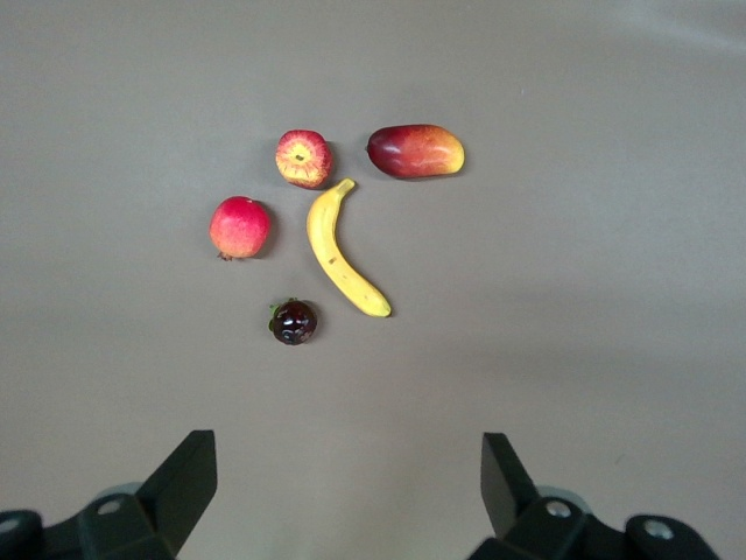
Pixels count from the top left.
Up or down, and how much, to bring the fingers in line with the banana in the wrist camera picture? 1.4 centimeters up
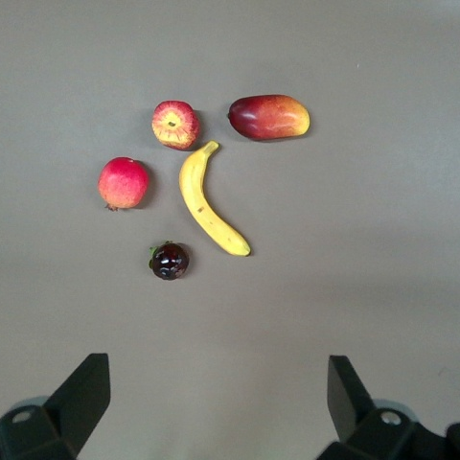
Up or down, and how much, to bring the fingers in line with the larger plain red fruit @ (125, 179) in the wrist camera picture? 10.9 centimeters up
